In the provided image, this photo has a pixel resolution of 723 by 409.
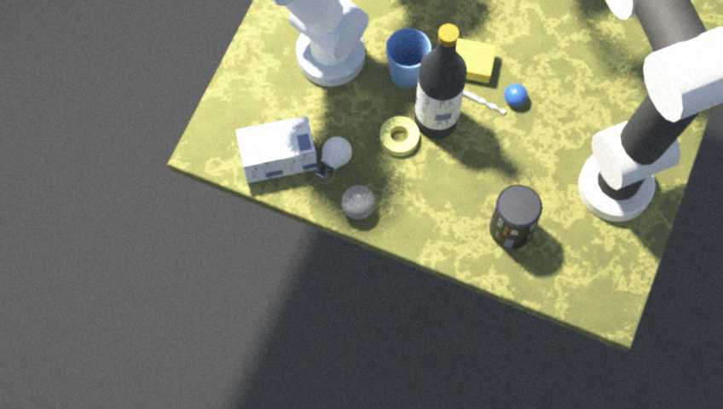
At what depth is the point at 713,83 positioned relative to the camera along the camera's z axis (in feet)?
4.757

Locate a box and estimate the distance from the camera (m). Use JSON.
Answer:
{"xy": [277, 149], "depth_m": 1.877}

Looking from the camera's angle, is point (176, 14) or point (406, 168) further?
point (176, 14)

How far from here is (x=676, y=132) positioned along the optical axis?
1606 mm

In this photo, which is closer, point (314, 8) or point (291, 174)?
point (314, 8)

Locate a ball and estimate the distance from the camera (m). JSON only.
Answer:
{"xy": [516, 95], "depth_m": 1.954}

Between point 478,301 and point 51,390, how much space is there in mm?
1051

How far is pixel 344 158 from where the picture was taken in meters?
1.911

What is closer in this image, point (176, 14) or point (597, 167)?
point (597, 167)

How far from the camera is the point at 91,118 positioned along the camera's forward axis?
297.2 centimetres

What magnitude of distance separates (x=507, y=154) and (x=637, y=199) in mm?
231

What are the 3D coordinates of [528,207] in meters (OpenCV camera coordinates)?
(0.264, 0.005, 1.801)

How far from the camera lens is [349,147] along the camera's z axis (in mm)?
1918

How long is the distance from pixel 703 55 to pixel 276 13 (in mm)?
859

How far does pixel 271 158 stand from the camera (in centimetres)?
187.1

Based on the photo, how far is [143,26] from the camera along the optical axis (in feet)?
10.074

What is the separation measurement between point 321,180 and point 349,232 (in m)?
0.100

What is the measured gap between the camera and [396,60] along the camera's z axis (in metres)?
1.997

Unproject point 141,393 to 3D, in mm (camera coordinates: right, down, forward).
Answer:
(-523, 450, 2709)
